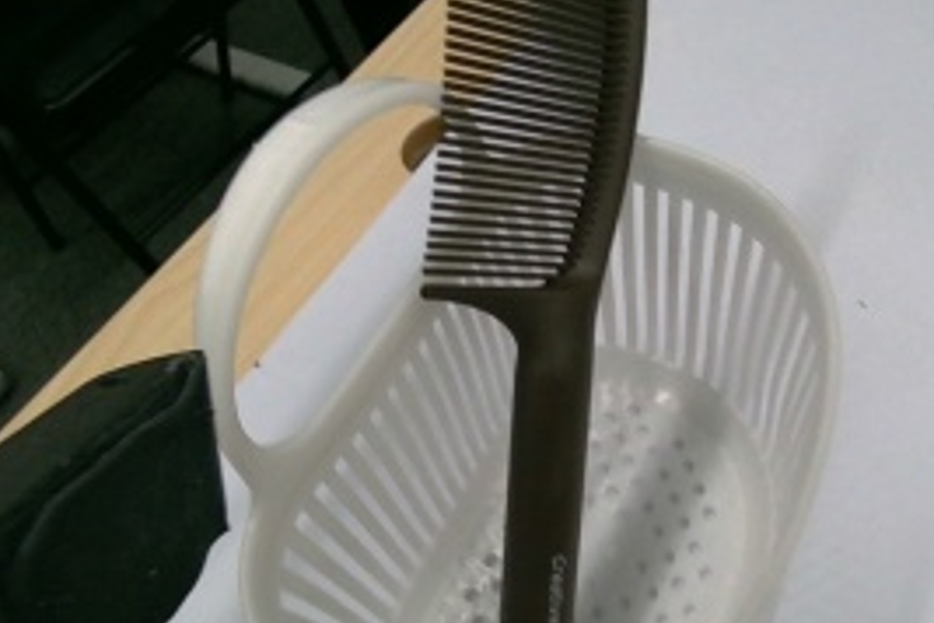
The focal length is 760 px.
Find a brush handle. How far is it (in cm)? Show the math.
Position in the image: (554, 351)
Endpoints: (509, 518), (578, 523)
Size in the image = √((578 - 509)² + (523 - 518)²) = 69 px
True size ≈ 1.5 cm
Depth = focal length · true size / size in the image = 760 · 1.5 / 69 = 16.5 cm
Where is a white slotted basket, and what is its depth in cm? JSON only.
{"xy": [379, 488], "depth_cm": 17.9}
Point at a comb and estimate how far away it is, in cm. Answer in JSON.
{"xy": [543, 43], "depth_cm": 15.4}
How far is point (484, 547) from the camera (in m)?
0.22
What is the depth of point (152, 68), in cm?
90.4
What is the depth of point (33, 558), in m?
0.06
